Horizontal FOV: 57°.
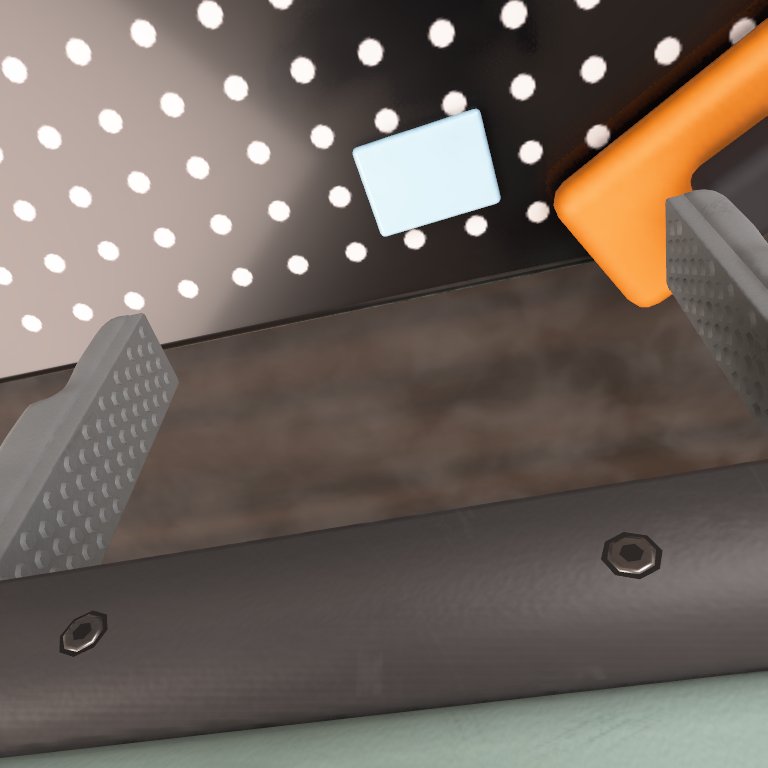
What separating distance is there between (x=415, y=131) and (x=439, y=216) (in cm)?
3.1

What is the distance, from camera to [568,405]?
0.321 meters

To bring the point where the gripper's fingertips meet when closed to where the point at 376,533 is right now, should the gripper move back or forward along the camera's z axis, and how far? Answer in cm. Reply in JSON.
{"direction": "back", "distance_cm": 8.5}

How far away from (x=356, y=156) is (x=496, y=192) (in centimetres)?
5.0

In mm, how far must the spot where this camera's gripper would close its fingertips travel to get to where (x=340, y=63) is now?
113

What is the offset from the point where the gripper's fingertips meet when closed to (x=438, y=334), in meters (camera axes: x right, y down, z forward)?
(0.020, -0.003, 0.148)

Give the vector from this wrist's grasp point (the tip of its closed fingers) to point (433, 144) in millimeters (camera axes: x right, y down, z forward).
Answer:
(13, -62, 84)

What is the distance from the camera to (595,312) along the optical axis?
0.292 metres

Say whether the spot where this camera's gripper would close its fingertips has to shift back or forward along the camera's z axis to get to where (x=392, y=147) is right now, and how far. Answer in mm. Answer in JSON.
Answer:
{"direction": "forward", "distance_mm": 85}

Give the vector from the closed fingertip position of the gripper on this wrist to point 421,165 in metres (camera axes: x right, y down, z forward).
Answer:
(0.010, -0.056, 0.089)

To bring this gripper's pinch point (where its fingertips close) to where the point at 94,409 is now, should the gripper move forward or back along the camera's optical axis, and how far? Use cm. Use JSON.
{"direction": "back", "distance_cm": 2.3}

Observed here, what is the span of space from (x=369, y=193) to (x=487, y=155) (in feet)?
0.140

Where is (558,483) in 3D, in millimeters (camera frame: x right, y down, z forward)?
(87, 50, 350)

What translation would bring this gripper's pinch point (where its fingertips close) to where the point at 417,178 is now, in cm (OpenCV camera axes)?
(0.8, -5.3, 9.1)

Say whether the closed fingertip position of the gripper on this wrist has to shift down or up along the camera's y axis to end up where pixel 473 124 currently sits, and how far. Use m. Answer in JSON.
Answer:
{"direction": "up", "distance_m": 0.067}

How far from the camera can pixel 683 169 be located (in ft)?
0.739

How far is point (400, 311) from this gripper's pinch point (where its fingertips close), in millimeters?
142

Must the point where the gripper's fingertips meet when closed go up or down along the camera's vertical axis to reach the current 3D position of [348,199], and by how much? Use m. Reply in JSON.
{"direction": "up", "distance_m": 0.048}

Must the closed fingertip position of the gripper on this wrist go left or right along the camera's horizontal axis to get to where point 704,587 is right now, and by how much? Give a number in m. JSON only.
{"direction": "right", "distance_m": 0.021}

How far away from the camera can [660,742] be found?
45 millimetres
